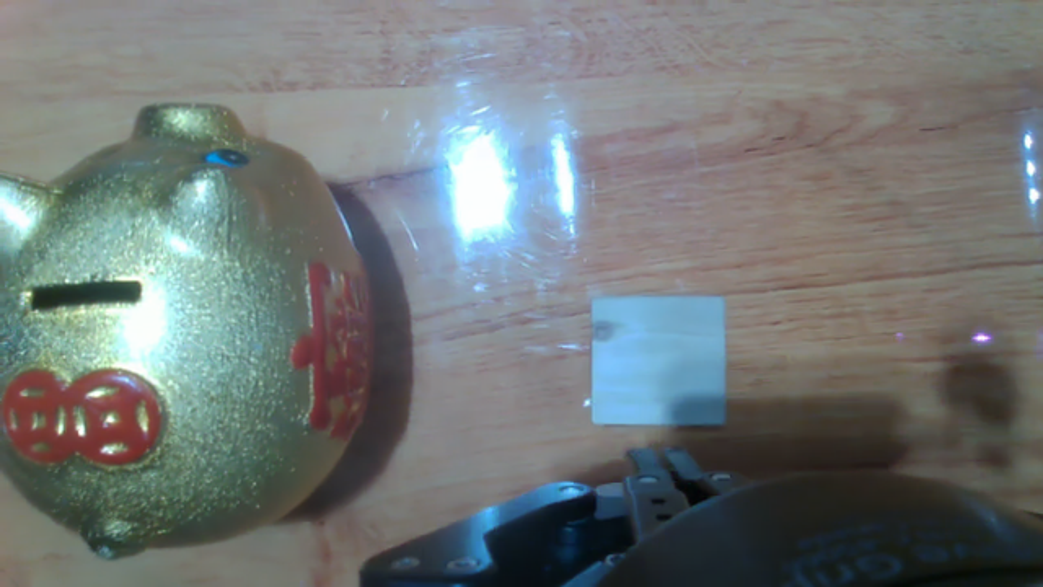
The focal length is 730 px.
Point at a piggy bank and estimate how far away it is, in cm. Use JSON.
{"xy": [186, 357], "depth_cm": 22.3}
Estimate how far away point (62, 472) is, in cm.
22.5
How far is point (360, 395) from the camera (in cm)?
27.8
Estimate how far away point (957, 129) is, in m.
0.314
